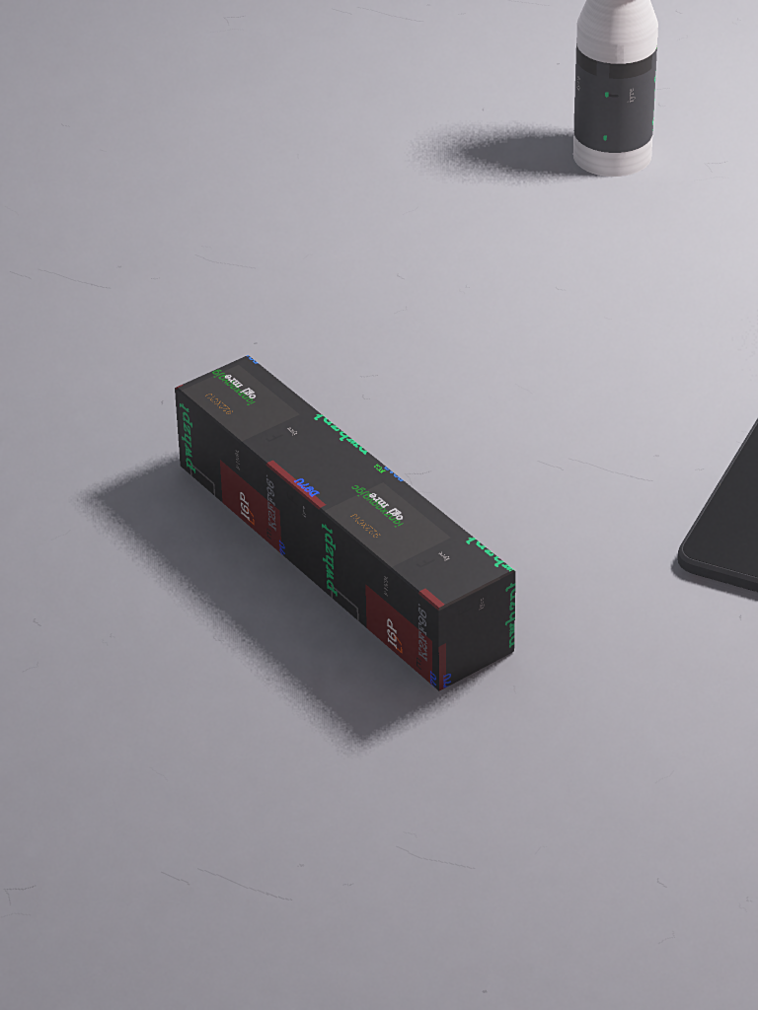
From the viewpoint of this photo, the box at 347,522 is 1.3 m away.
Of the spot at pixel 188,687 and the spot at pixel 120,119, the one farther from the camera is the spot at pixel 120,119.
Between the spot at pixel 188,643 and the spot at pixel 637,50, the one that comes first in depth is the spot at pixel 188,643.
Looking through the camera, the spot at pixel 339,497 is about 1.3 m away.
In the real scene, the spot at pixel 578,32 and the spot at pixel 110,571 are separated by 0.4 m, point to point.
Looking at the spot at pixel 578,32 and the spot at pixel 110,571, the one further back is the spot at pixel 578,32.
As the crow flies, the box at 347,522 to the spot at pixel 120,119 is 0.4 m.
